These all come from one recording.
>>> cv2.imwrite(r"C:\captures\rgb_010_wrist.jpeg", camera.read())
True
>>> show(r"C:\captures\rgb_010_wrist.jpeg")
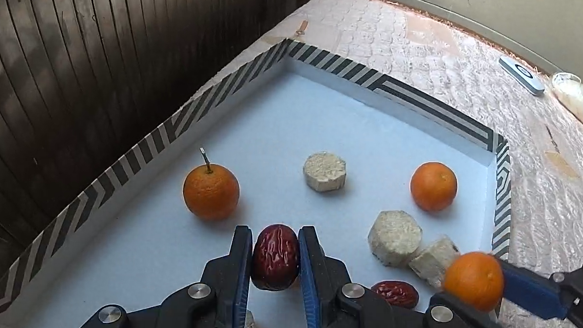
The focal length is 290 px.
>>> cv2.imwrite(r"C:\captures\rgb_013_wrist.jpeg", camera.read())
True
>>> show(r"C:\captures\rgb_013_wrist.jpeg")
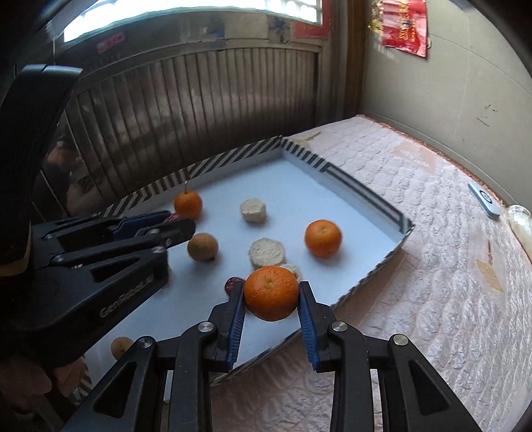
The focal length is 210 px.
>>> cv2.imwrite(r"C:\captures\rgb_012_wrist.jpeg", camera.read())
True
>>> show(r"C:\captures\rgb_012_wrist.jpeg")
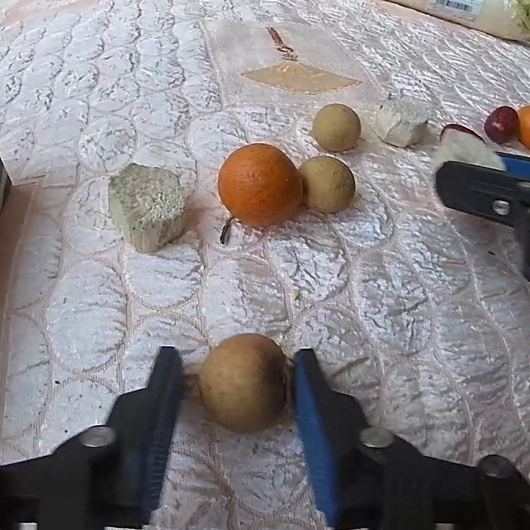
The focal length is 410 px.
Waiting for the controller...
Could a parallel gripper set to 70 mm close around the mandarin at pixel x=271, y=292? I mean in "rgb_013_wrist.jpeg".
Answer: yes
